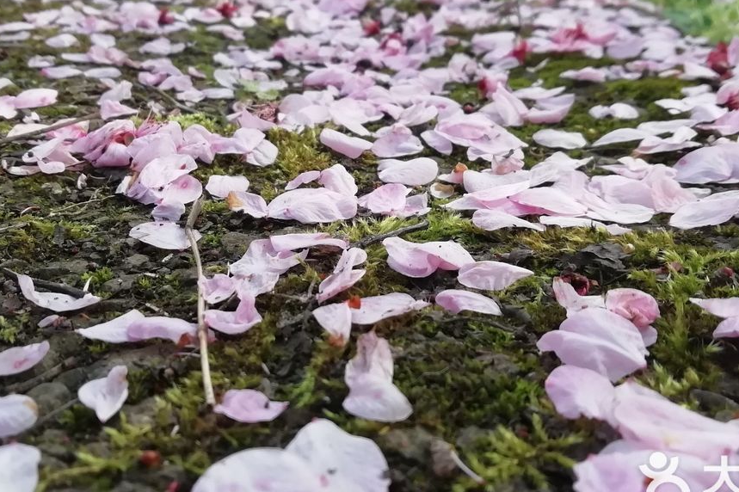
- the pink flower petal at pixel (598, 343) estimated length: 17 mm
